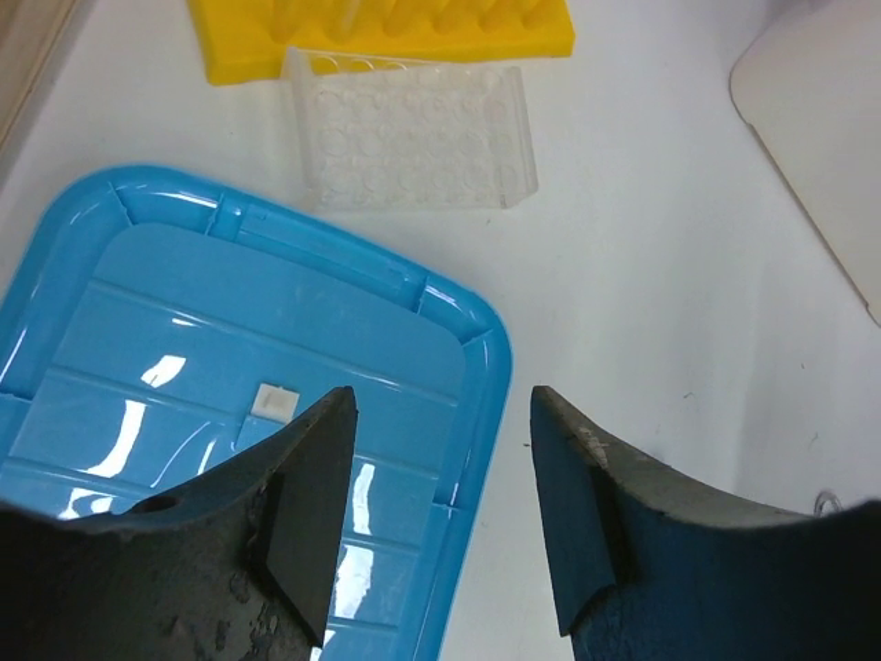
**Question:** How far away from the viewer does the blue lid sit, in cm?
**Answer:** 25.4

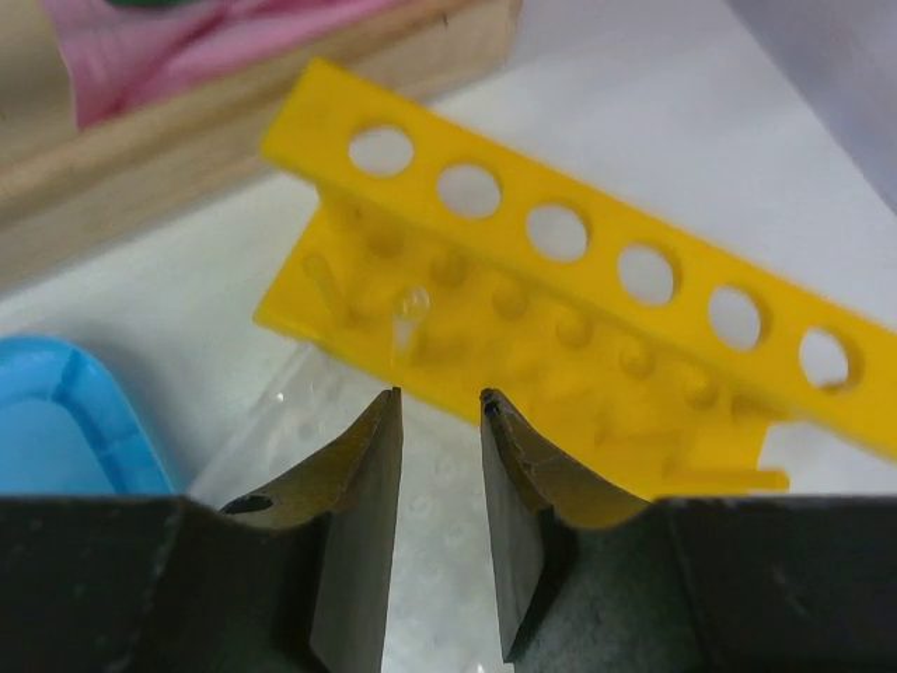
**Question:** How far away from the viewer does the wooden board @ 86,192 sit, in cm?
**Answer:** 21.7

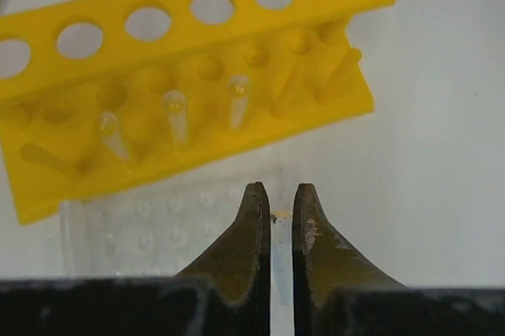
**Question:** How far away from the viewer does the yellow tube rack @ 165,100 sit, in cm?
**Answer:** 20.7

